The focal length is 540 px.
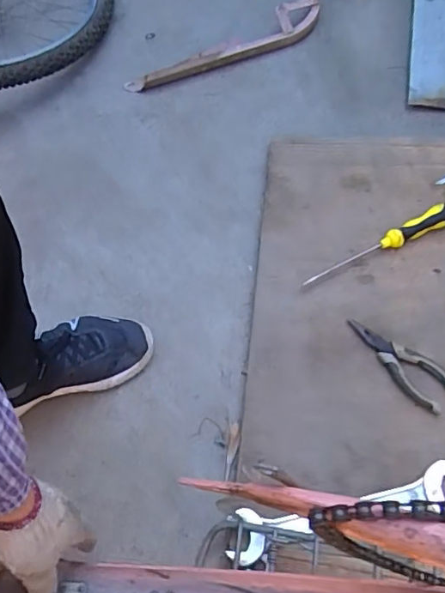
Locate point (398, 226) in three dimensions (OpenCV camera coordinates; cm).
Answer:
(24.9, -10.0, 79.1)

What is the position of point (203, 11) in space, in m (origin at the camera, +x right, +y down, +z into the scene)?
(-0.039, -0.564, 1.047)

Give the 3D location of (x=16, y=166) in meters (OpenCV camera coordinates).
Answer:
(-0.372, -0.235, 0.938)

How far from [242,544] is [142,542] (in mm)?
131

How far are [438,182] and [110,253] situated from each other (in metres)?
0.509

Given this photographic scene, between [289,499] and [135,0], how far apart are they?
107.5 cm

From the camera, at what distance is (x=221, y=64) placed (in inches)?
38.00

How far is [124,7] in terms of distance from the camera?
1.068 metres

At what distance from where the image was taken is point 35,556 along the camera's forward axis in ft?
1.543

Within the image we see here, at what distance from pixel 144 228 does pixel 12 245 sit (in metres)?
0.361

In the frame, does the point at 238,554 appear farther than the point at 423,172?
No

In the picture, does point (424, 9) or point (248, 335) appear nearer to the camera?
point (248, 335)

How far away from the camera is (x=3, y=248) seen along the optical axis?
1.604 ft

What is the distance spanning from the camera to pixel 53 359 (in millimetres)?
687

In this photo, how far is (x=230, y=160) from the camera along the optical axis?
0.867m

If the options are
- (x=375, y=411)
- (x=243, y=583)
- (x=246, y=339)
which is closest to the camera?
(x=243, y=583)

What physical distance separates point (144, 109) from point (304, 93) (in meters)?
0.278

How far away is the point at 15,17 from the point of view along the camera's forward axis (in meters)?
0.998

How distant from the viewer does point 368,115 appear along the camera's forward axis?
89.8 cm

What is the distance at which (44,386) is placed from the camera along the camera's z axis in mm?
702

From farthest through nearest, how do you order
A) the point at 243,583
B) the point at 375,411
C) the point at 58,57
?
the point at 58,57 → the point at 375,411 → the point at 243,583

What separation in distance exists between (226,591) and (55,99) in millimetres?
829
